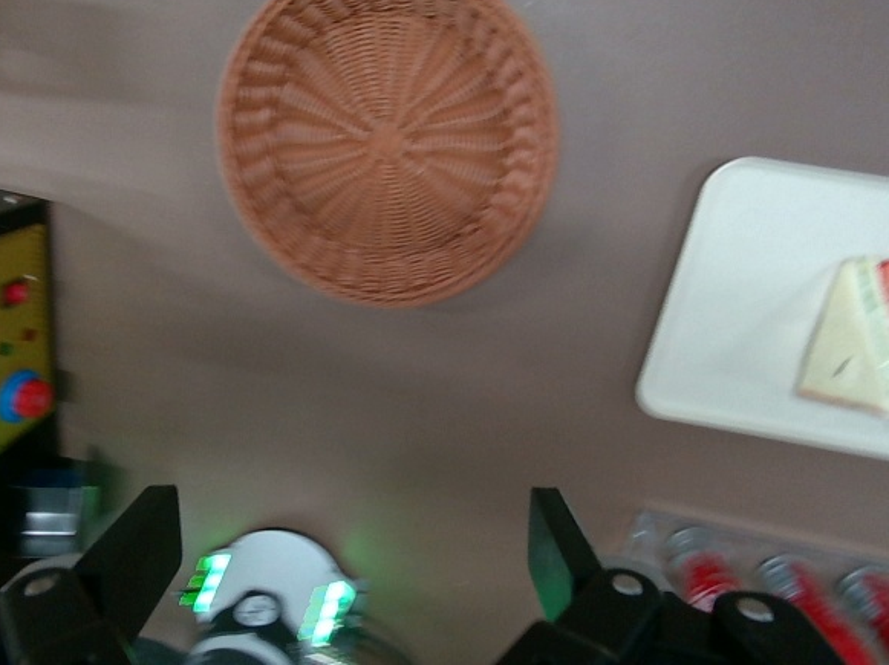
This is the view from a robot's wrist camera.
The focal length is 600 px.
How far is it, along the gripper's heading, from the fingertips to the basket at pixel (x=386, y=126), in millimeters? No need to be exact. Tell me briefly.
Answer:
406 mm more.
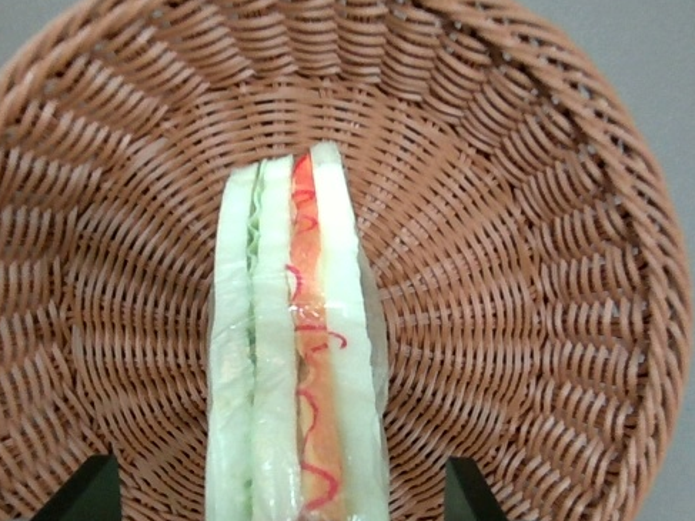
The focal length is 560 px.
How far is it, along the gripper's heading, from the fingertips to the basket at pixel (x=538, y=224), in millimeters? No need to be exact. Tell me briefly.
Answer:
85 mm more.
